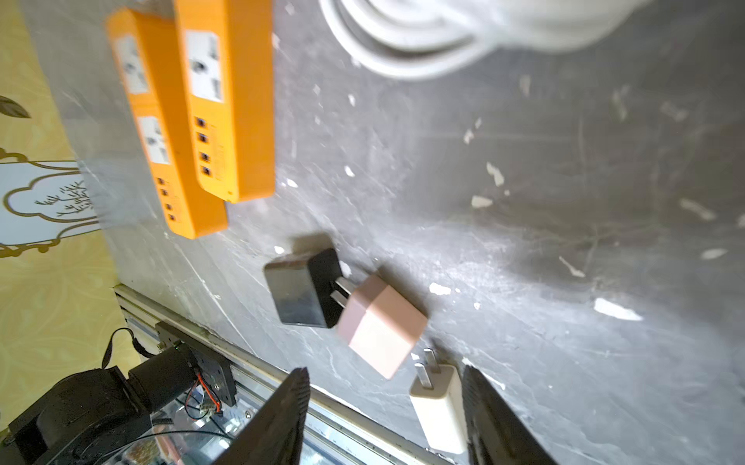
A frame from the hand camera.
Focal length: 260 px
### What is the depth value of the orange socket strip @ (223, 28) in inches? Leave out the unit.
5

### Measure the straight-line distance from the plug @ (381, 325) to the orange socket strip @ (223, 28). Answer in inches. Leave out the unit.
7

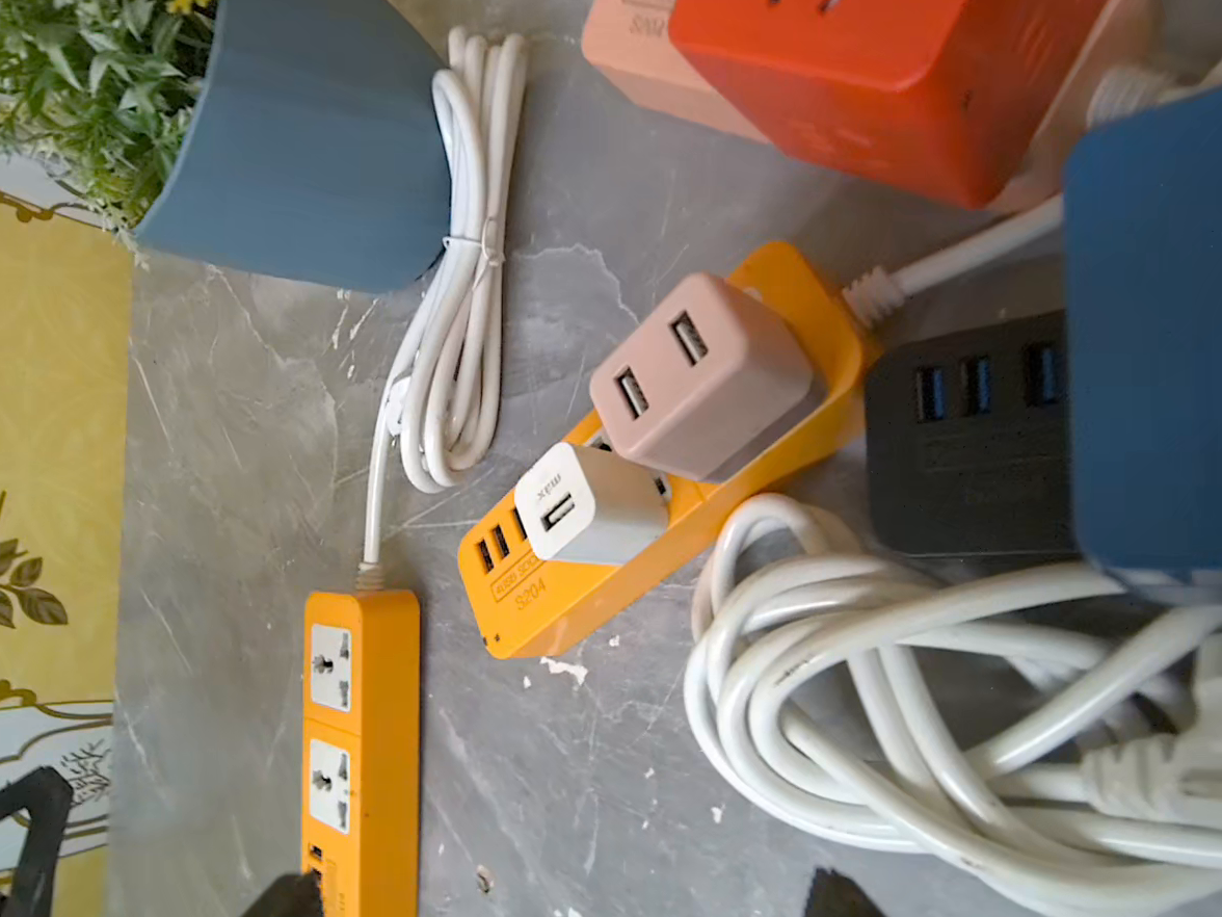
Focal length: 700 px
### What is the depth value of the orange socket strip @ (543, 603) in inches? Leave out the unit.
9

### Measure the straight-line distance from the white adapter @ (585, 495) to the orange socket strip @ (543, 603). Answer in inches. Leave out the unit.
2

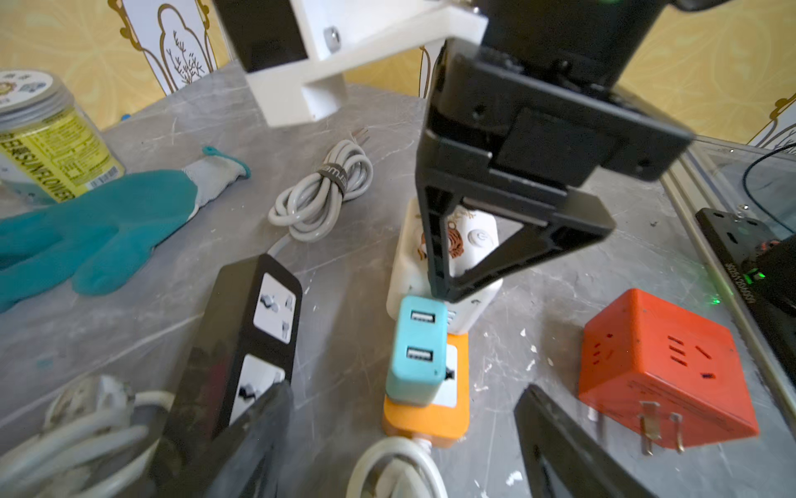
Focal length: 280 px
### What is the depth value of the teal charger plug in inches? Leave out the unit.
5

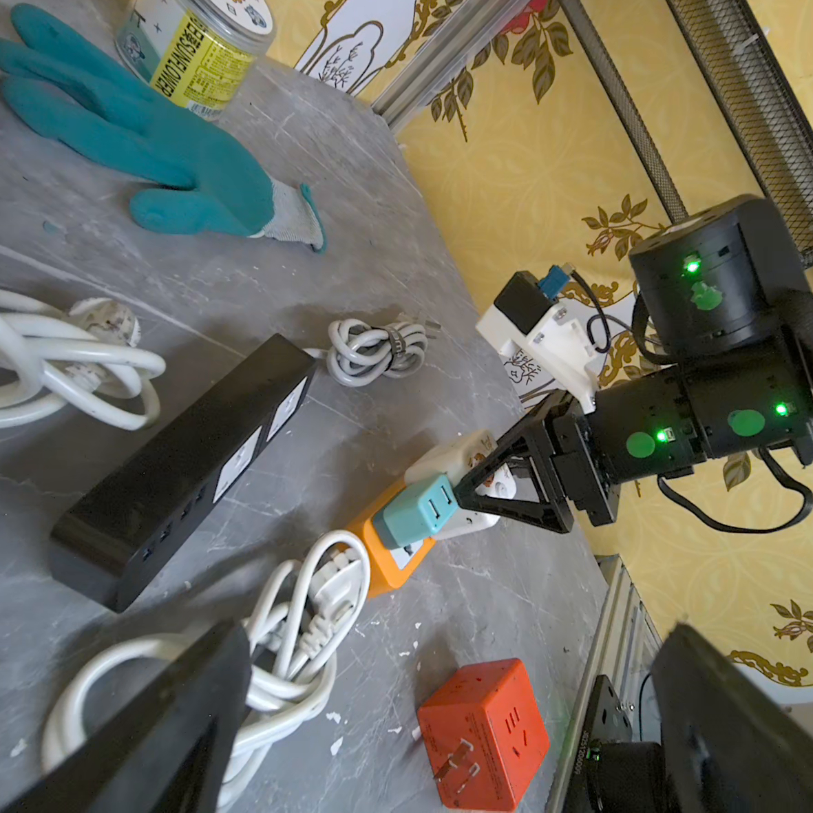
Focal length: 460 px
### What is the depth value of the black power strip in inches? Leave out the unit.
7

